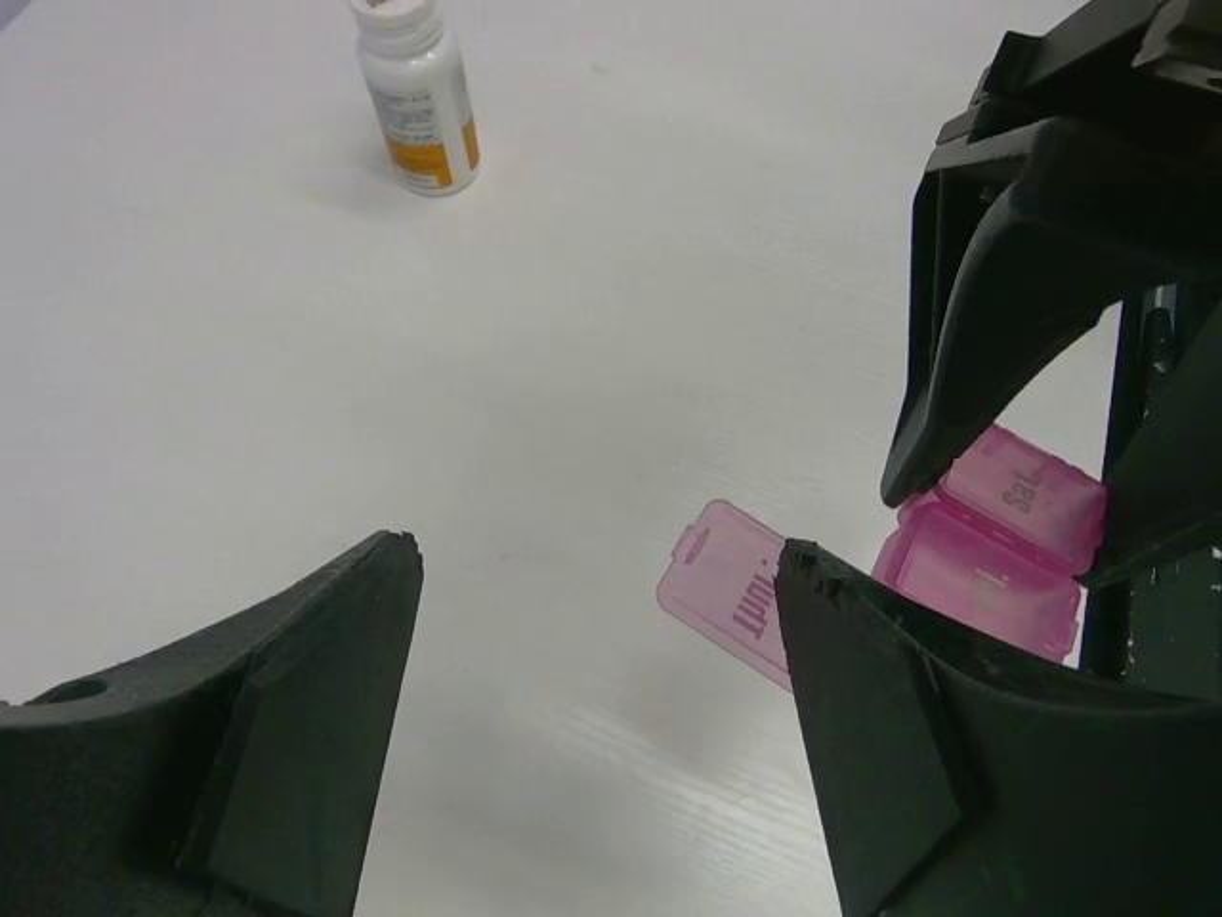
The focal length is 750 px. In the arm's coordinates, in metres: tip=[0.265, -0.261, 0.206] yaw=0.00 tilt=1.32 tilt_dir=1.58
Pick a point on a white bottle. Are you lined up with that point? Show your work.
White bottle: pixel (409, 56)
Going straight down, the gripper lands at: (609, 694)
Offset right in the picture ≈ -0.091 m
Offset up in the picture ≈ 0.274 m
Picture right, in the arm's axes = (cos(yaw), sin(yaw)) = (cos(0.00), sin(0.00)) = (1.000, 0.000)
Picture up, in the arm's axes = (-sin(yaw), cos(yaw)) = (0.000, 1.000)
Move = offset right × picture right + offset up × picture up = -0.091 × (1.000, 0.000) + 0.274 × (0.000, 1.000) = (-0.091, 0.274) m
New position = tip + move = (0.265, -0.261) + (-0.091, 0.274) = (0.174, 0.013) m
Length of the move = √((-0.091)² + 0.274²) = 0.289 m
Lined up (within 0.02 m)? 0.289 ≥ 0.02, so no
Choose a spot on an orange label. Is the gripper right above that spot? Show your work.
Orange label: pixel (426, 163)
Going straight down, the gripper lands at: (609, 694)
Offset right in the picture ≈ -0.097 m
Offset up in the picture ≈ 0.272 m
Picture right, in the arm's axes = (cos(yaw), sin(yaw)) = (cos(0.00), sin(0.00)) = (1.000, 0.000)
Picture up, in the arm's axes = (-sin(yaw), cos(yaw)) = (0.000, 1.000)
Move = offset right × picture right + offset up × picture up = -0.097 × (1.000, 0.000) + 0.272 × (0.000, 1.000) = (-0.097, 0.272) m
New position = tip + move = (0.265, -0.261) + (-0.097, 0.272) = (0.168, 0.011) m
Length of the move = √((-0.097)² + 0.272²) = 0.289 m
Lined up (within 0.02 m)? 0.289 ≥ 0.02, so no
